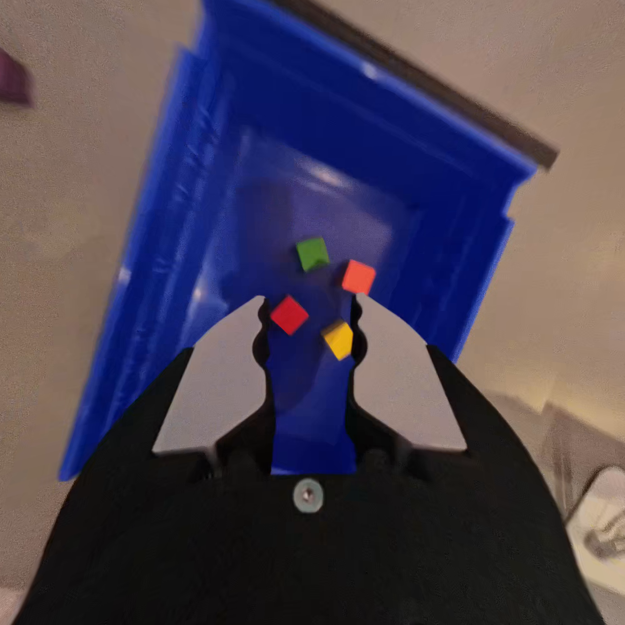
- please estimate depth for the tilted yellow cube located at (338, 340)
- Approx. 243 mm.
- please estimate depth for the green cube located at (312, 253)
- Approx. 228 mm.
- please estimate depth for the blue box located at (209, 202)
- Approx. 209 mm.
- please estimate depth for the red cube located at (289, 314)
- Approx. 232 mm.
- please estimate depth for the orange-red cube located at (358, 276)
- Approx. 237 mm.
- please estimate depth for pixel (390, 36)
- Approx. 235 mm.
